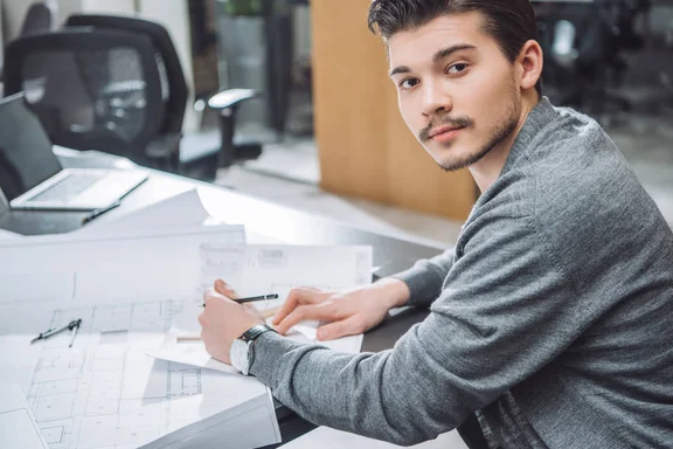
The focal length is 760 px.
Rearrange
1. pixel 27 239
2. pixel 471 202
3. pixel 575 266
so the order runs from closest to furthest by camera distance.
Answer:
pixel 575 266, pixel 27 239, pixel 471 202

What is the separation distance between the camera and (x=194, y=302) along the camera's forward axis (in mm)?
1171

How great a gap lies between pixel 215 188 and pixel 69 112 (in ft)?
4.77

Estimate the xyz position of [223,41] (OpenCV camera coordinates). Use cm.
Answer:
(-76, -123, 512)

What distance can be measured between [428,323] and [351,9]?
3.13 metres

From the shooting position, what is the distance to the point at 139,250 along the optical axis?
1203 millimetres

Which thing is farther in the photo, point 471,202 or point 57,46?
point 471,202

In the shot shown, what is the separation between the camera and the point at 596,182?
2.83 ft

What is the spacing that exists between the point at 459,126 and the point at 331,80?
311cm

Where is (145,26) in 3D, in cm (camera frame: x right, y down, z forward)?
(-73, -76, 291)

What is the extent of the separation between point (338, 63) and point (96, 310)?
118 inches

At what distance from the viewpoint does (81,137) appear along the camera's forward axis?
2832 millimetres

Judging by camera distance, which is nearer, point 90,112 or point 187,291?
point 187,291

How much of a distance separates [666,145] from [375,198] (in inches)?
63.9

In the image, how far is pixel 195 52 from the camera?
5.43 meters

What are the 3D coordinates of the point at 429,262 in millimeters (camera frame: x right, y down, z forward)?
(155, 63, 1270)

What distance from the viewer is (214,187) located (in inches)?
68.5

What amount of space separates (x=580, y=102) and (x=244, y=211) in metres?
3.18

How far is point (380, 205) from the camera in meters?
4.04

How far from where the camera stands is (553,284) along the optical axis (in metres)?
0.83

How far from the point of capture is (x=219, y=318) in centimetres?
104

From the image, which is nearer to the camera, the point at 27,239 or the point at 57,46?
the point at 27,239

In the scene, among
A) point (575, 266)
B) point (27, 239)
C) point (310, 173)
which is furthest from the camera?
point (310, 173)
